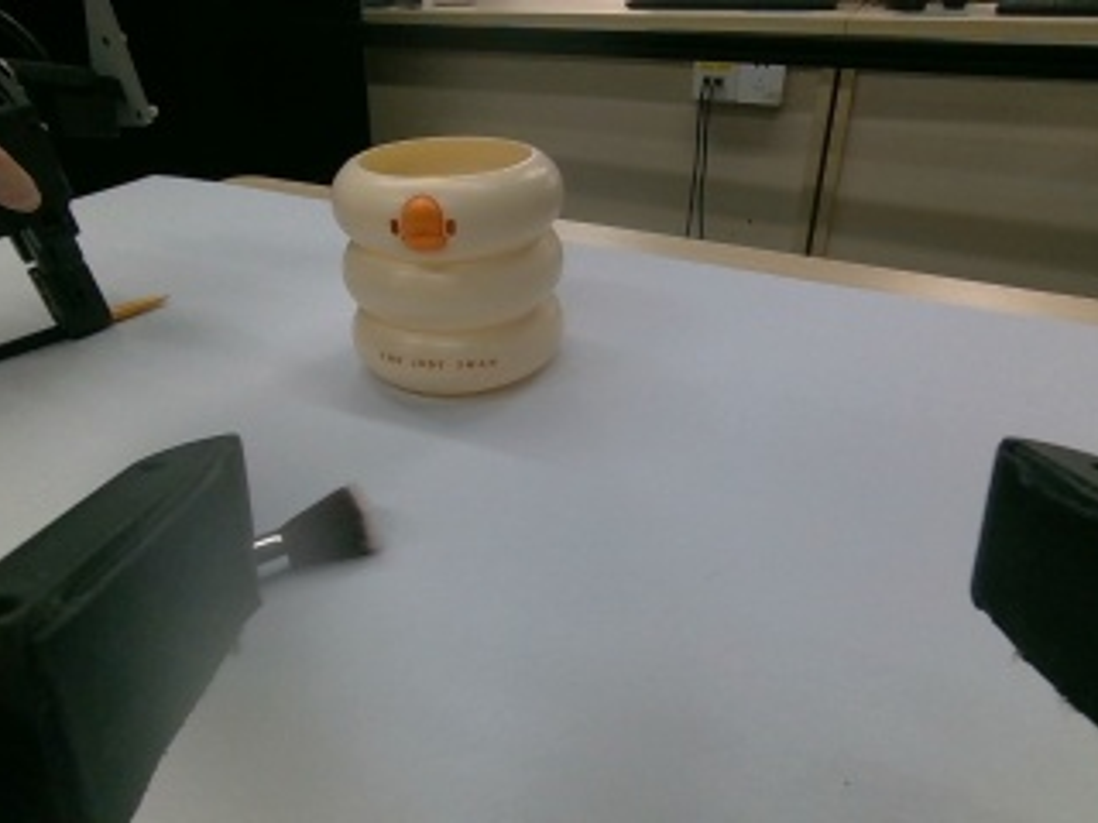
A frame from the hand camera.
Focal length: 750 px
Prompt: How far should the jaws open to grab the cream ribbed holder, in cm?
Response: 9.6

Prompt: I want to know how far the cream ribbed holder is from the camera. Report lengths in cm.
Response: 29.4

